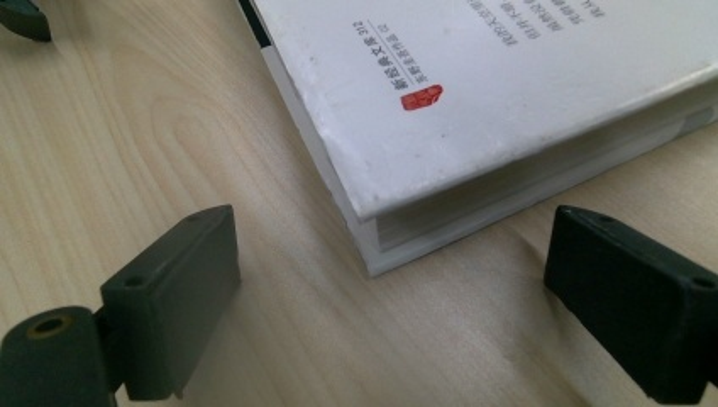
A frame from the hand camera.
Operator: Which has the larger distance to the camera, the spot at pixel column 515, row 95 or the spot at pixel column 236, row 182? Answer in a sentence.
Robot: From the camera's viewpoint, the farther of the spot at pixel column 515, row 95 and the spot at pixel column 236, row 182 is the spot at pixel column 236, row 182.
Operator: The spot at pixel column 673, row 390 vs the spot at pixel column 141, row 200: is the first one nearer the camera? Write 1 for yes and 0 for no.
Robot: 1
Operator: The spot at pixel column 141, row 200 is how far from the spot at pixel column 204, row 243? Roughly is fine. Answer in a sentence.
Robot: The distance of the spot at pixel column 204, row 243 from the spot at pixel column 141, row 200 is about 56 millimeters.
Operator: Say how far the spot at pixel column 515, row 95 is from the spot at pixel column 110, row 70. Roughly is fine. Answer in a sentence.
Robot: Going straight from the spot at pixel column 515, row 95 to the spot at pixel column 110, row 70 covers 146 millimeters.
Operator: Would the spot at pixel column 110, row 70 be farther from the viewpoint than the spot at pixel column 527, row 316? Write 1 for yes and 0 for no.
Robot: 1
Operator: please estimate depth for the spot at pixel column 204, row 243
Roughly is fine. Answer in a sentence.
Robot: The spot at pixel column 204, row 243 appears at a camera distance of 73 millimeters.
Operator: The spot at pixel column 236, row 182 from the spot at pixel column 673, row 390, distance? Roughly is fine. Answer in a sentence.
Robot: The estimated distance from the spot at pixel column 673, row 390 to the spot at pixel column 236, row 182 is 113 millimeters.
